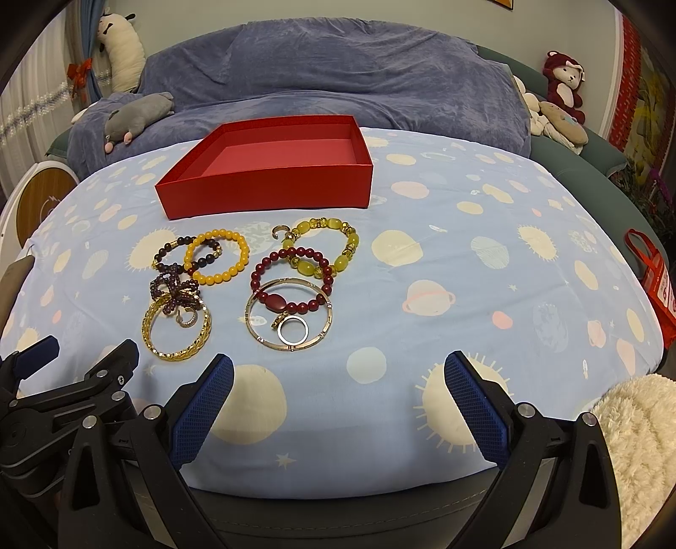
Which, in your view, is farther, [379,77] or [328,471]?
[379,77]

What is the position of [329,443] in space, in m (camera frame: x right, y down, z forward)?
(-0.006, 0.089, 0.127)

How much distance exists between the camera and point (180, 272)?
8.13 inches

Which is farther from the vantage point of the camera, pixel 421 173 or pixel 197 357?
pixel 421 173

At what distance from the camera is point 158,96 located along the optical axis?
85.6 cm

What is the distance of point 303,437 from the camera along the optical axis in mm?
129

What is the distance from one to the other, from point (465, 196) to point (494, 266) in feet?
0.439

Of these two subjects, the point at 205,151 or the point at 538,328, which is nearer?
the point at 538,328

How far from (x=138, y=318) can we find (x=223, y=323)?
0.281 ft

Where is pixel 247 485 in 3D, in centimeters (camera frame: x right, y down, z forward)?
(-5.1, 11.2, 10.7)

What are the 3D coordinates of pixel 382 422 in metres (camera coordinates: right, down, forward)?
(0.025, 0.080, 0.135)

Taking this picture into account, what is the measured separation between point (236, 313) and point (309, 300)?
0.055 metres

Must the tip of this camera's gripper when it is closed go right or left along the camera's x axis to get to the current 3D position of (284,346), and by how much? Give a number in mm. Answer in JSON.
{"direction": "left", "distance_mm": 37}

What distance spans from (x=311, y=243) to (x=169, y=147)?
0.530 metres

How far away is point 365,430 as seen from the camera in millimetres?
133

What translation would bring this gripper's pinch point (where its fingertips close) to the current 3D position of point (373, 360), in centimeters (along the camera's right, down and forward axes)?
(2.0, 1.2, 3.3)

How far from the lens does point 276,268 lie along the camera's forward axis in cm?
21.3

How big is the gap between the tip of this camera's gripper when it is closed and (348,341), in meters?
0.041

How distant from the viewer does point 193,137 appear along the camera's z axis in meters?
0.785

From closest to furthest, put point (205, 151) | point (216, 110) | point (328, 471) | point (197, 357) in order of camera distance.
point (328, 471)
point (197, 357)
point (205, 151)
point (216, 110)

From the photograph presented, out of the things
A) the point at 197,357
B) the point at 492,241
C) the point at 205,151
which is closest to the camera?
the point at 197,357

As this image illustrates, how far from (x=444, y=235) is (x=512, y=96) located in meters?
1.381

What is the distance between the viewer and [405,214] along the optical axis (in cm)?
26.9

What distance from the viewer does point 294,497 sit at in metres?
0.106

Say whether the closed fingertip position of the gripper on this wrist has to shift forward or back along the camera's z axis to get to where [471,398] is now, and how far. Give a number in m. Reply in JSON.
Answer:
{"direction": "back", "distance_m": 0.045}

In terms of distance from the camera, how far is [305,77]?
0.977 m

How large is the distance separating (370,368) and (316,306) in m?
0.058
